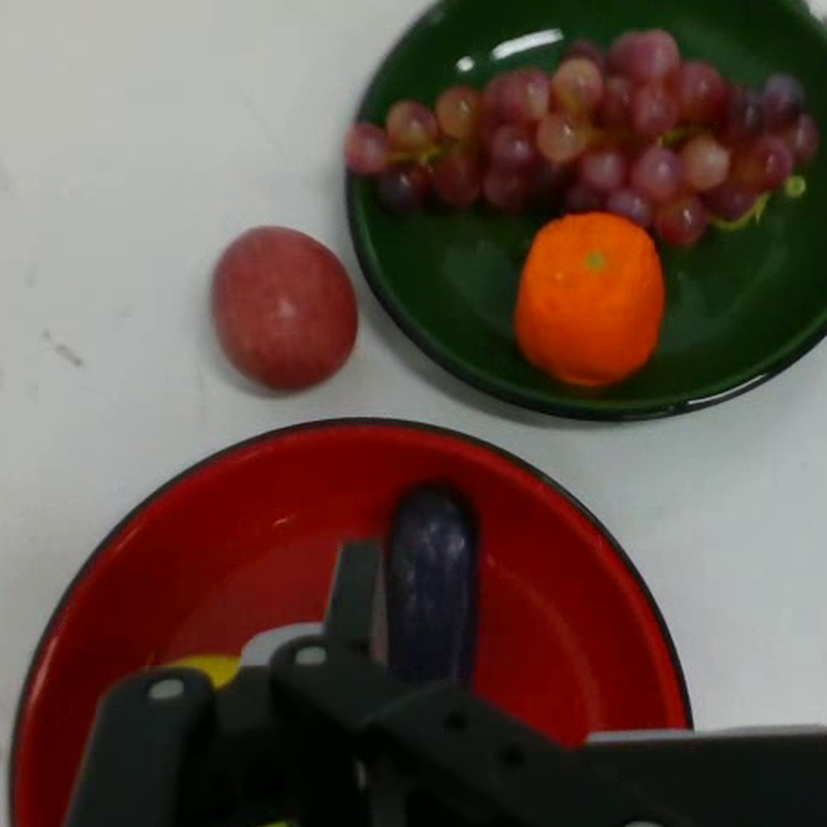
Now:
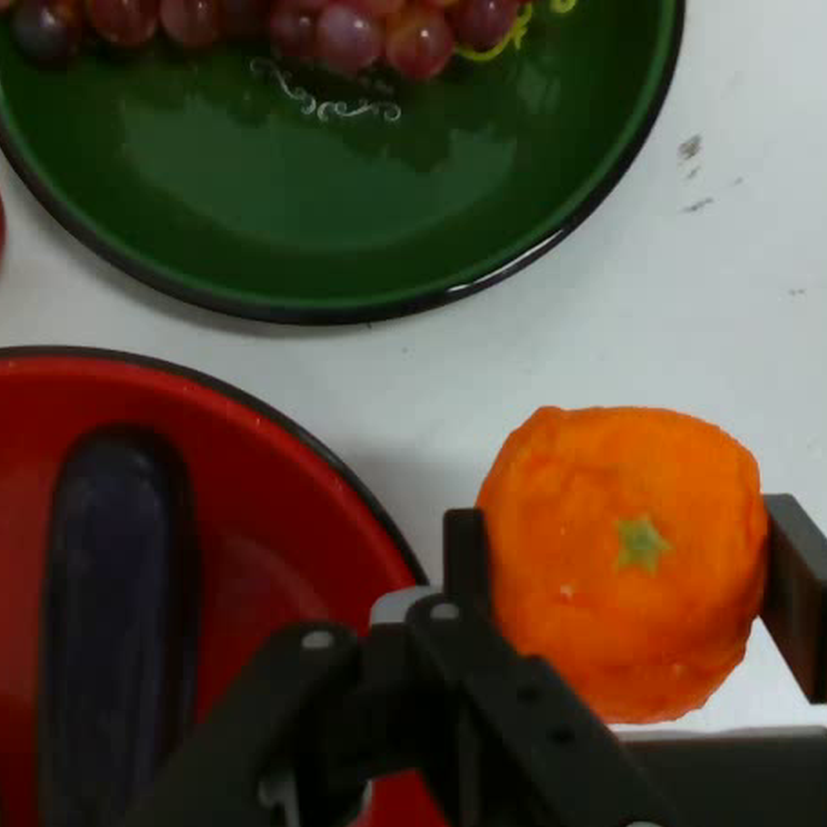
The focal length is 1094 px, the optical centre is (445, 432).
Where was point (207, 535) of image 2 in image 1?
[487, 573]
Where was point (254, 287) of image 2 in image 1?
[540, 387]
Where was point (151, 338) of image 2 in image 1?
[451, 420]
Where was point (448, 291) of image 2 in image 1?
[692, 402]
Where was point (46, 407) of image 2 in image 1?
[382, 463]
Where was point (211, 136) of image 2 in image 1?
[509, 273]
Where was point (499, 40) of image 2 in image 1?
[743, 215]
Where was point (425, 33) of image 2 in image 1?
[686, 212]
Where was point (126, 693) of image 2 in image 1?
[434, 678]
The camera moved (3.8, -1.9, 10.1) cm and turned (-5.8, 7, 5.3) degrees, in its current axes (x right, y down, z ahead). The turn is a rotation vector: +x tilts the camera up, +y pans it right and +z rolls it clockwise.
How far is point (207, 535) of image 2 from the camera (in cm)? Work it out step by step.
Match in image 1: (487, 573)
Lens distortion: small
With the camera's turn undone = (487, 573) rotated by (5.8, -7, -5.3) degrees = (361, 463)
Shift in x = 361 - 207 = 154 px
Pixels from centre = 361 - 445 = -84 px
Depth = (focal length * move right - pixels from centre * move ahead) / shift = (1094 * 3.8 - (-84) * 10.1) / 154 = (4157.2 - (-848.4)) / 154 = 5005.6 / 154 = 32.5 cm
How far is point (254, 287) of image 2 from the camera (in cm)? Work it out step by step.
Match in image 1: (540, 387)
Lens distortion: small
With the camera's turn undone = (540, 387) rotated by (5.8, -7, -5.3) degrees = (397, 273)
Shift in x = 397 - 254 = 143 px
Pixels from centre = 397 - 445 = -48 px
Depth = (focal length * move right - pixels from centre * move ahead) / shift = (1094 * 3.8 - (-48) * 10.1) / 143 = (4157.2 - (-484.8)) / 143 = 4642 / 143 = 32.5 cm
